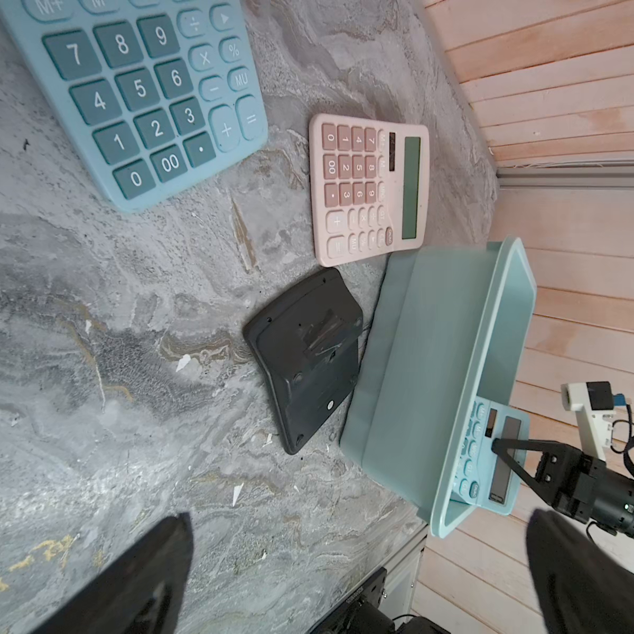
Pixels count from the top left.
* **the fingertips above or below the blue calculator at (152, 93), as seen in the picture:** below
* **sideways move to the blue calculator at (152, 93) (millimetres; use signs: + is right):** -106
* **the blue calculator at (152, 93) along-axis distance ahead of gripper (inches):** 6
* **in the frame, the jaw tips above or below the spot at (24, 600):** above
